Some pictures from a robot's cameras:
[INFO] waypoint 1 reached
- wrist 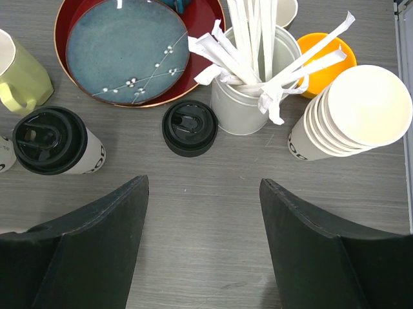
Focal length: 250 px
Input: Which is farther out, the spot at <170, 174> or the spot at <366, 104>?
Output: the spot at <170, 174>
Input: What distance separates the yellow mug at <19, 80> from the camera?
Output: 35.4 cm
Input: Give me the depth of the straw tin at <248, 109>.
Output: 31.7 cm
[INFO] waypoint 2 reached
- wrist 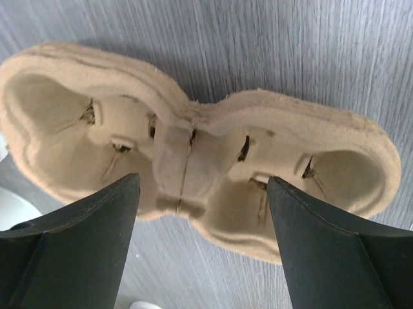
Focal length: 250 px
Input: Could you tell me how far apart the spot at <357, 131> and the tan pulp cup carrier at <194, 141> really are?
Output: 7.6 cm
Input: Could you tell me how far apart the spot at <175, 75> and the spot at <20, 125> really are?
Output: 9.6 cm
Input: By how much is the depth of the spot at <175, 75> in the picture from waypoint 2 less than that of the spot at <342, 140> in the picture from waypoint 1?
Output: 10.1 cm
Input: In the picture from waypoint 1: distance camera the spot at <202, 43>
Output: 24.5 cm
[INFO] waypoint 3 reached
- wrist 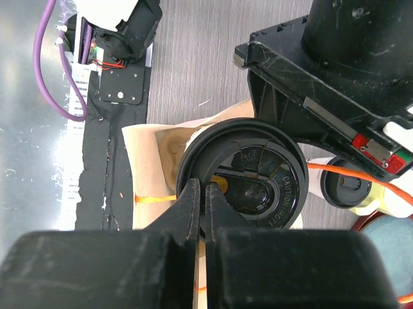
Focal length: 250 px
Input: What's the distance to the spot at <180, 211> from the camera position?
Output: 9.2 cm
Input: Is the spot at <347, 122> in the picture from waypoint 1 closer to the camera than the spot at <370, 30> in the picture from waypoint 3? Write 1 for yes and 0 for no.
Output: 0
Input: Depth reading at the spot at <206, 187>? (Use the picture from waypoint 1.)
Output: 41.4 cm
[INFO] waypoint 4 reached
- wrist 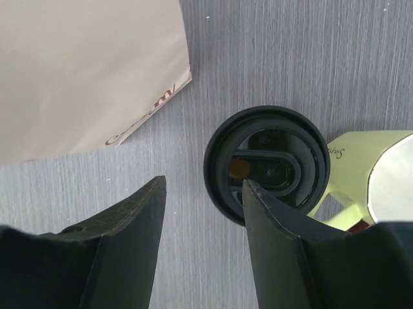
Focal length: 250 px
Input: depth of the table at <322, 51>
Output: 26.9 cm
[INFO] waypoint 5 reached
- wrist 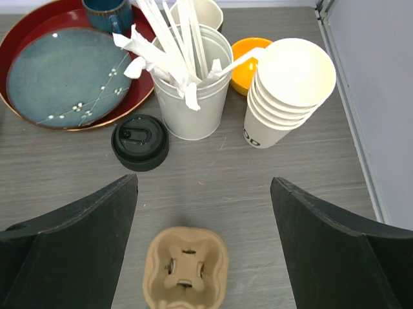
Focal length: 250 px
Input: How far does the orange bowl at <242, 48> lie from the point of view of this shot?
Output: 44.8 cm
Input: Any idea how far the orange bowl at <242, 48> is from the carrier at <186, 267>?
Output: 37.4 cm
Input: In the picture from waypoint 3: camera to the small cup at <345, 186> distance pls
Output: 39.6 cm
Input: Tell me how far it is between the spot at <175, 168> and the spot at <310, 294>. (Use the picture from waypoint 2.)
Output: 8.5 cm
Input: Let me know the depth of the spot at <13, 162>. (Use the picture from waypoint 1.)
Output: 41.3 cm
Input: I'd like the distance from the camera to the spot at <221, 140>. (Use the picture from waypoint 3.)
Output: 14.4 cm
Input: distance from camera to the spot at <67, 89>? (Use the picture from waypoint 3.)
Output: 41.9 cm
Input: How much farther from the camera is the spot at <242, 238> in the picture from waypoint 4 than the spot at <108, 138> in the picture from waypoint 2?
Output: 11.6 cm
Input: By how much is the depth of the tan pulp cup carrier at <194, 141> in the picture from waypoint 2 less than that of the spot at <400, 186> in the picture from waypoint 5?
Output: 28.3 cm
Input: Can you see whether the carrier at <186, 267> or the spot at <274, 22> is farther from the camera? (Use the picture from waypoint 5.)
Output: the spot at <274, 22>
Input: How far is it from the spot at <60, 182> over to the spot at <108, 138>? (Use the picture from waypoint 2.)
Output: 4.3 cm
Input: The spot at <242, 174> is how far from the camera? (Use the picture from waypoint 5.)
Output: 42.0 cm
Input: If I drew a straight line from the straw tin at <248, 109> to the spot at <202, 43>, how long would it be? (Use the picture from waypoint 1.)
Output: 10.6 cm
